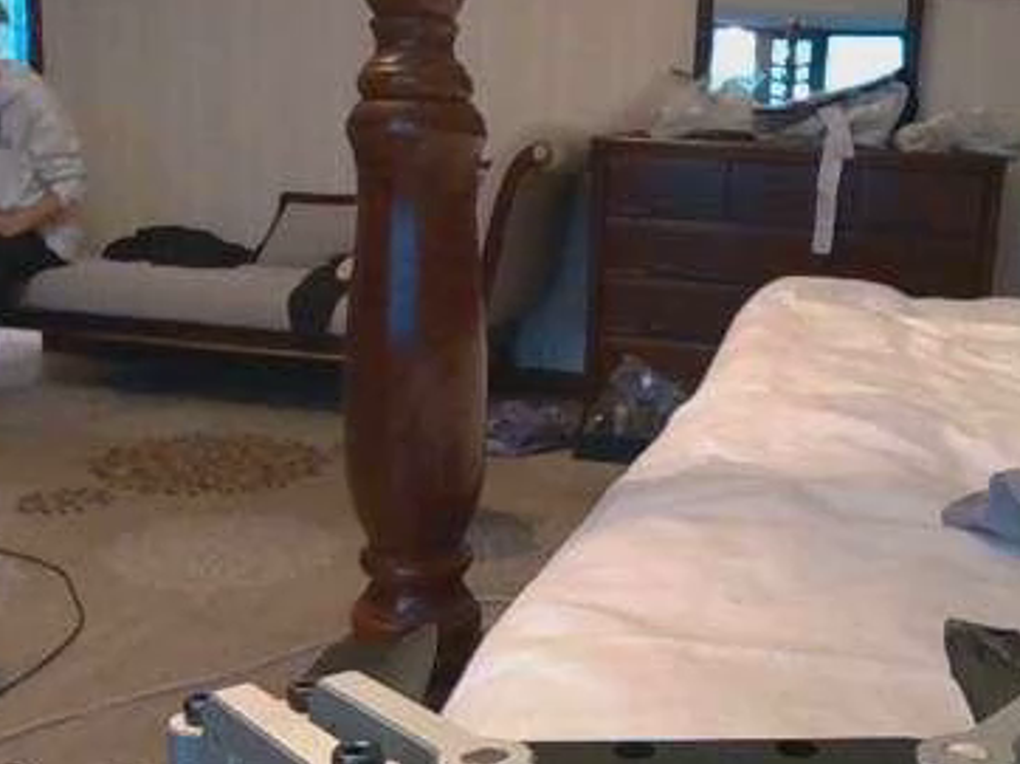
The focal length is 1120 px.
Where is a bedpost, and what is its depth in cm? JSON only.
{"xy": [418, 128], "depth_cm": 69.9}
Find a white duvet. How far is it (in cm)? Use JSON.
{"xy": [762, 584], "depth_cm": 46.9}
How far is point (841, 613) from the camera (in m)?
0.44
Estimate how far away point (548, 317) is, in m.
3.78
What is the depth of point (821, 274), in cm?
318.0
